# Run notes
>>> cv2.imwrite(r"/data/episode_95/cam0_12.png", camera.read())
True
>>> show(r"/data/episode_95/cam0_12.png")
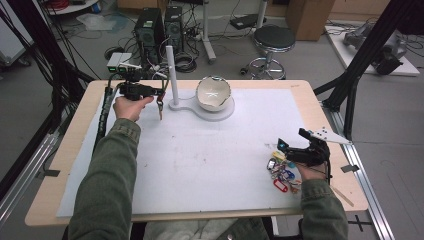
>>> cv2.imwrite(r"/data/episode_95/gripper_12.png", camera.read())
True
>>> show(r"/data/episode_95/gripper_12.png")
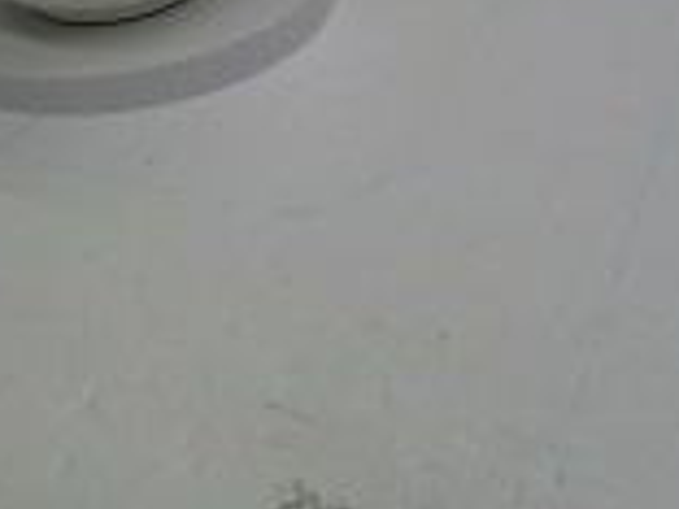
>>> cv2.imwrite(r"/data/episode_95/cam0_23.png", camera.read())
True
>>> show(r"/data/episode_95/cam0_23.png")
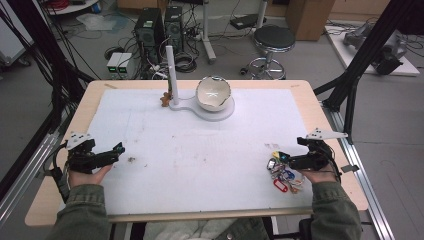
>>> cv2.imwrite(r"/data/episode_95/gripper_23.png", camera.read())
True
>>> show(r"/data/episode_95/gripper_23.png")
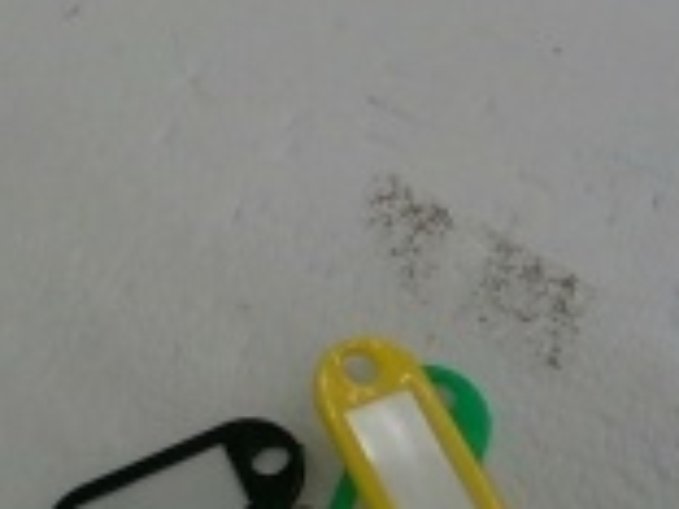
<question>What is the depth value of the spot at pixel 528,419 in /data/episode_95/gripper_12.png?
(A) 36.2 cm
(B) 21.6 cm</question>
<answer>B</answer>
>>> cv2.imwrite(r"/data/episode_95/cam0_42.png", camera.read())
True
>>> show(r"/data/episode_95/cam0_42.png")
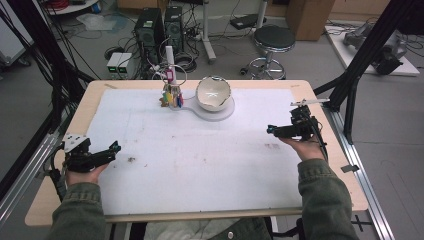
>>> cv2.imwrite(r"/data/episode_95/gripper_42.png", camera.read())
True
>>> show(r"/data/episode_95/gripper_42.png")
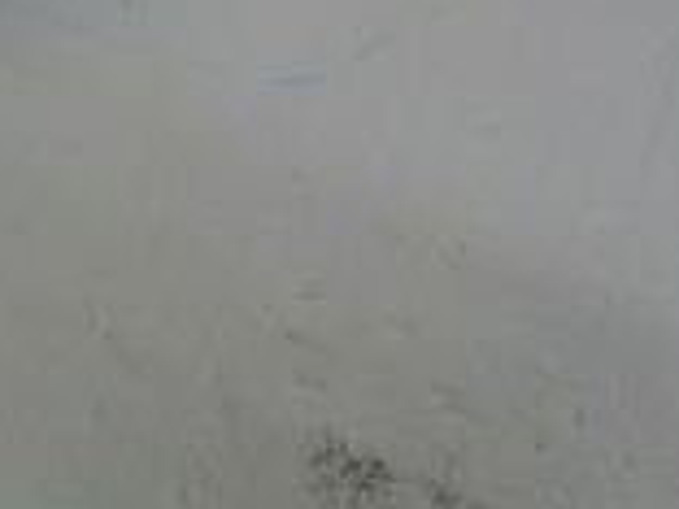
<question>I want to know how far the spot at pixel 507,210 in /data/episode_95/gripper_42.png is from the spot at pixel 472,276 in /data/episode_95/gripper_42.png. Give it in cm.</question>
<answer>1.9 cm</answer>
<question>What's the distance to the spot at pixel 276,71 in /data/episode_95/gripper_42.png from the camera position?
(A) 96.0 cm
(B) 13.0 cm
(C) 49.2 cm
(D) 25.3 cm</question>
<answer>D</answer>
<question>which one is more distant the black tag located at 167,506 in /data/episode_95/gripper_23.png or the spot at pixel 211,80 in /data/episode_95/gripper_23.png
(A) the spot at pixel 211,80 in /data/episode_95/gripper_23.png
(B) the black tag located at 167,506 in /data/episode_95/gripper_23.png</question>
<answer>A</answer>
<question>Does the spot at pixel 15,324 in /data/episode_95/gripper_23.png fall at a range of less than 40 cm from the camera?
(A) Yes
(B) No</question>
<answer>A</answer>
